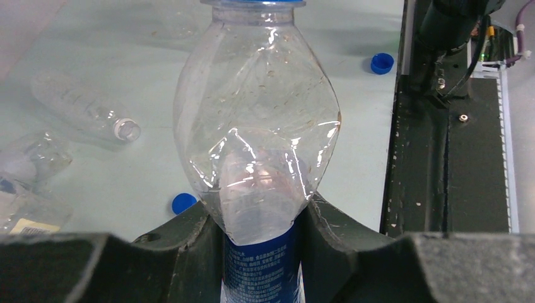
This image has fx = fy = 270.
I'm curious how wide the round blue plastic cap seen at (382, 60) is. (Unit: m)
0.030 m
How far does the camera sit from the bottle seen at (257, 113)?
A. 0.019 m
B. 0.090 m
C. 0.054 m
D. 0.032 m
B
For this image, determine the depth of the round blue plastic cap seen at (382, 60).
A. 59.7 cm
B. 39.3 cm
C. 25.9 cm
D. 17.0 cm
B
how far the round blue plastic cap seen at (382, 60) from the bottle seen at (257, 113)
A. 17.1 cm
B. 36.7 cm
B
